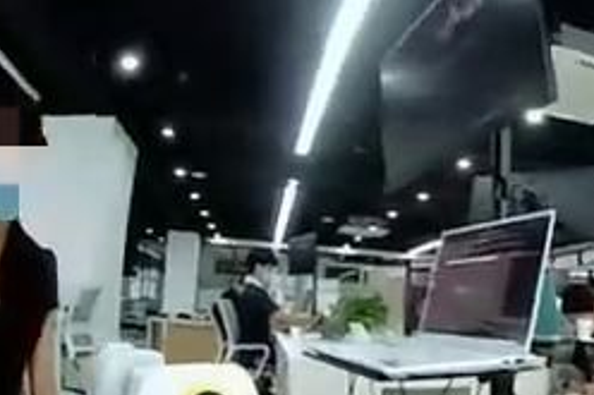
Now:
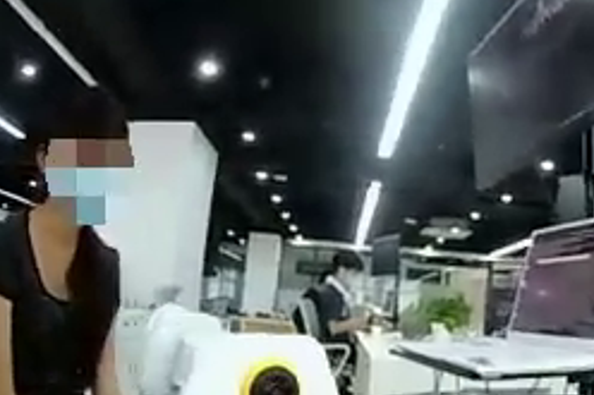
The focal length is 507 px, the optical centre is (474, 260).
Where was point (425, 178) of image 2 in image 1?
[340, 176]
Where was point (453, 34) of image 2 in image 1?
[372, 34]
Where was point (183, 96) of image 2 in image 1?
[105, 91]
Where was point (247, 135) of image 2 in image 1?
[167, 131]
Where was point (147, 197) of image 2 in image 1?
[67, 194]
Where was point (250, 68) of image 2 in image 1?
[170, 62]
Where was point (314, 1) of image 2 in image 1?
out of view
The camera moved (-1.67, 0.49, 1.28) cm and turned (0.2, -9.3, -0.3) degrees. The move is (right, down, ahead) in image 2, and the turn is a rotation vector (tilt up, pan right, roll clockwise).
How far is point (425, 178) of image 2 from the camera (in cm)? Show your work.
Match in image 1: (340, 176)
Lens distortion: small
With the camera's turn undone = (340, 176) rotated by (-0.2, 9.3, 0.3) degrees = (426, 180)
Shift in y = 180 − 178 = 2 px, too small to triangulate
Depth ≈ 576.4 cm
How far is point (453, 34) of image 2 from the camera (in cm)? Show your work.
Match in image 1: (372, 34)
Lens distortion: too large to triangulate
Depth ≈ 345.1 cm
